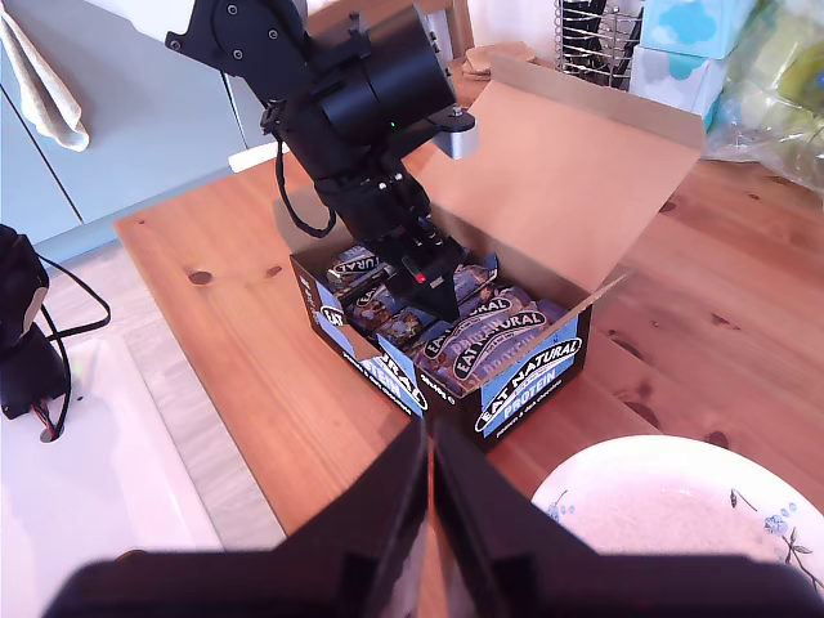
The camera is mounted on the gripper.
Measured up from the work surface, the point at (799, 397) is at 0.0 cm.
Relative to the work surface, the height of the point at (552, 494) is 2.4 cm.
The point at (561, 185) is 12.4 cm above the work surface.
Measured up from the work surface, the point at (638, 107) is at 17.8 cm.
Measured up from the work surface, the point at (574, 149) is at 14.3 cm.
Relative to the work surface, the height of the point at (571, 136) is 14.9 cm.
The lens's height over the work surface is 38.1 cm.
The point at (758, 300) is 0.0 cm above the work surface.
